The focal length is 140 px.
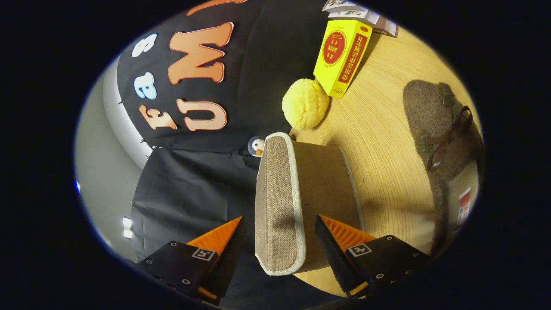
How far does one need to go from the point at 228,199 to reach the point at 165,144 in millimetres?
783

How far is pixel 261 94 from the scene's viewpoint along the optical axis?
60.3 centimetres

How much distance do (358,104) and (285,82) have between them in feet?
1.348

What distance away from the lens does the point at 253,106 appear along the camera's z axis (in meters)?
0.674

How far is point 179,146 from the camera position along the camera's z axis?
3.162 feet

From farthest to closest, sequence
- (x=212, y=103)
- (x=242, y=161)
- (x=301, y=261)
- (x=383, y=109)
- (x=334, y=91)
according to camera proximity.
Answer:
(x=242, y=161) → (x=212, y=103) → (x=334, y=91) → (x=383, y=109) → (x=301, y=261)

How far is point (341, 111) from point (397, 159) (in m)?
0.211

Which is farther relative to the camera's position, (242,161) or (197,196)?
(242,161)

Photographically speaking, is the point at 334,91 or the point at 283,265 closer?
the point at 283,265

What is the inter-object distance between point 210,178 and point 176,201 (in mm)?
362

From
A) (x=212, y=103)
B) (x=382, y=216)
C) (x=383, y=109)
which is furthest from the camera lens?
(x=212, y=103)

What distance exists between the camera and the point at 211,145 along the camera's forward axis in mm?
984

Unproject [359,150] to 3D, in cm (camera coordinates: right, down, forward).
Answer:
(15.5, -2.3, 24.3)

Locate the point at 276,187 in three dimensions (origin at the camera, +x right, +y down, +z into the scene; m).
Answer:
(-0.005, 0.042, 0.187)

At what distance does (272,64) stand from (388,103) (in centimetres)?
48.8

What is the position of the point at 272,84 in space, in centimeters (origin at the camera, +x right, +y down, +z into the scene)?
(-3.3, -39.0, 54.4)

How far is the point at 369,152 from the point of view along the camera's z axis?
0.215 meters

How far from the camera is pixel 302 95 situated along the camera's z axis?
1.045ft

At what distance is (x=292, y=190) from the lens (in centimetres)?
17.4

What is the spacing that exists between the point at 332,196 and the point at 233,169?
0.949m

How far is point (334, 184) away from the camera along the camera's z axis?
0.224 metres

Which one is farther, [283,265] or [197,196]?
[197,196]

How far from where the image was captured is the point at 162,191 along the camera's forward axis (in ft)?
2.683
